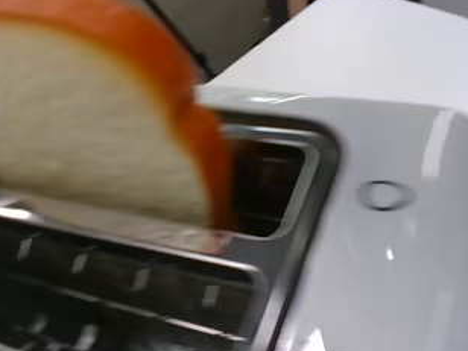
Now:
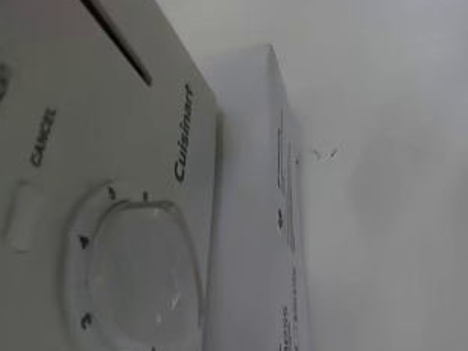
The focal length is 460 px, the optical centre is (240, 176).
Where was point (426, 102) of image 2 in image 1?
out of view
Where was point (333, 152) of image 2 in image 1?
out of view
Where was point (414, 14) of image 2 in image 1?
out of view
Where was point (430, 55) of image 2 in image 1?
out of view
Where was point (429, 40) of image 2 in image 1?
out of view
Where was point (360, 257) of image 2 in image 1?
out of view
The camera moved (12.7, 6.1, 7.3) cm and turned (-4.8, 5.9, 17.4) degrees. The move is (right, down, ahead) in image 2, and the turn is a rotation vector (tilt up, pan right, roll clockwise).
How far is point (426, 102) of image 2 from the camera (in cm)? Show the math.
In image 1: out of view, so can't triangulate
Depth by eye ≈ 26.0 cm
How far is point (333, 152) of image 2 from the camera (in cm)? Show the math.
In image 1: out of view, so can't triangulate
Depth by eye ≈ 26.3 cm
